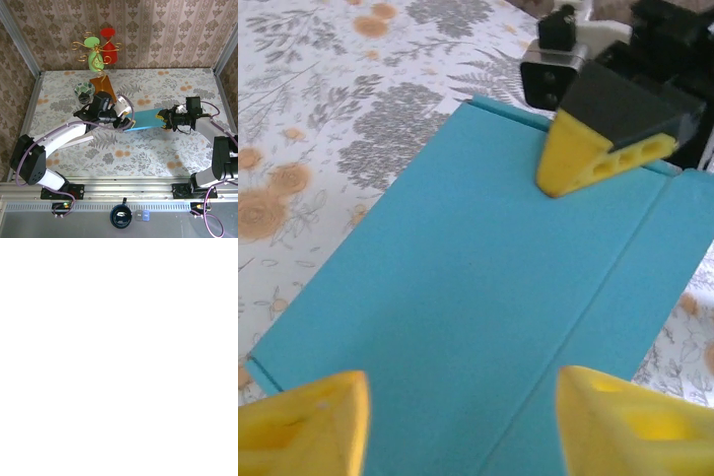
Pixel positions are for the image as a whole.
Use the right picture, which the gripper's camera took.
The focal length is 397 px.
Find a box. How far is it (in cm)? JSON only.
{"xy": [483, 295], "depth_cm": 17.9}
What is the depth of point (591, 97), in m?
0.187
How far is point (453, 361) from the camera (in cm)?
16.7
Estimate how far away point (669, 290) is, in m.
0.164
